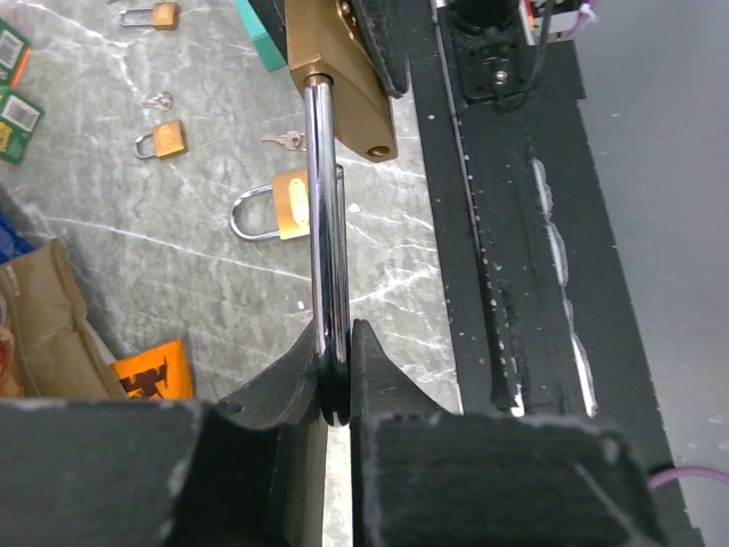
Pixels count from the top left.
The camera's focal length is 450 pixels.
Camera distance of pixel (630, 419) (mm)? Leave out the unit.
361

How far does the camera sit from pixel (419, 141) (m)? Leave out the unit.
0.439

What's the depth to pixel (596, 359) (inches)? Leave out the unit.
14.7

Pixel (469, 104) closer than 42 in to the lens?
yes

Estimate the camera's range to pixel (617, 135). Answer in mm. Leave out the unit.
410

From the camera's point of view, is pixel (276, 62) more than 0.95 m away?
no

